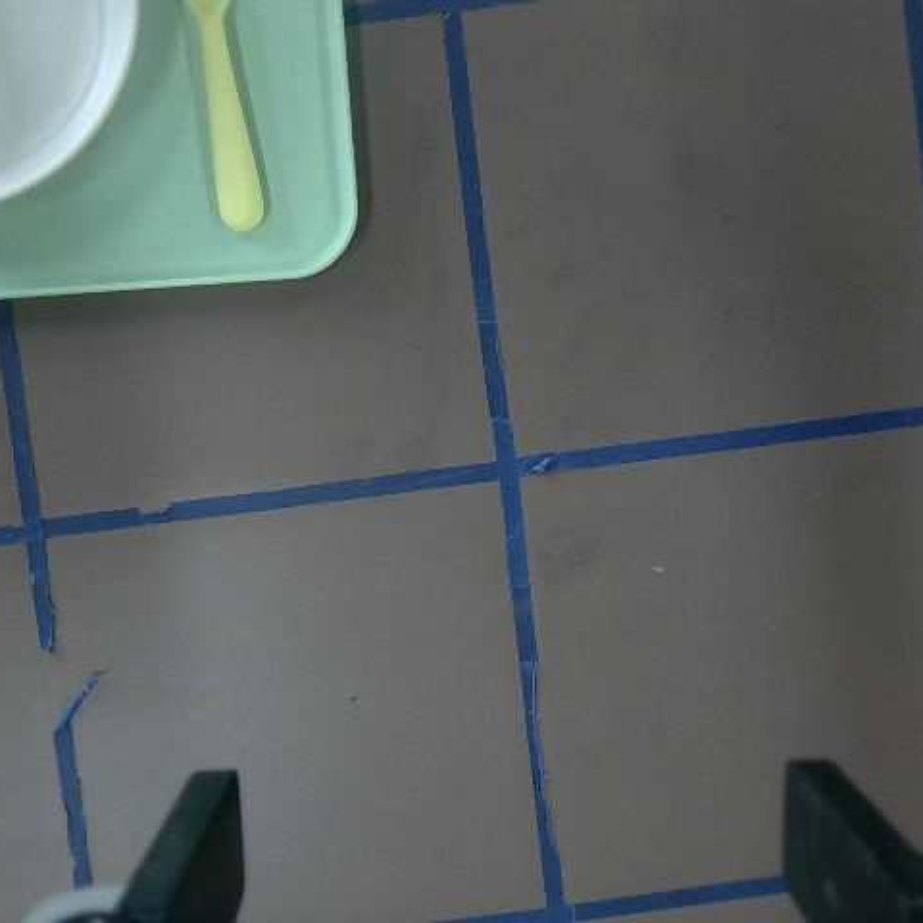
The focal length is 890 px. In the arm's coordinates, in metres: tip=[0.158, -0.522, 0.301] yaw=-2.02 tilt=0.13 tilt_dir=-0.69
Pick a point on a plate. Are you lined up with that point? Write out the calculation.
Plate: pixel (35, 97)
Going straight down, the gripper lands at: (452, 587)
Gap right in the picture: about -0.202 m
Gap up in the picture: about 0.249 m
Picture right, in the arm's axes = (cos(yaw), sin(yaw)) = (cos(-2.02), sin(-2.02)) = (-0.434, -0.901)
Picture up, in the arm's axes = (-sin(yaw), cos(yaw)) = (0.901, -0.434)
Move = gap right * picture right + gap up * picture up = -0.202 * (-0.434, -0.901) + 0.249 * (0.901, -0.434) = (0.312, 0.074) m
Target = tip + move = (0.158, -0.522) + (0.312, 0.074) = (0.470, -0.448) m
Distance to move = sqrt(0.312^2 + 0.074^2) = 0.321 m
Lined up (within 0.02 m)? 0.321 >= 0.02, so no
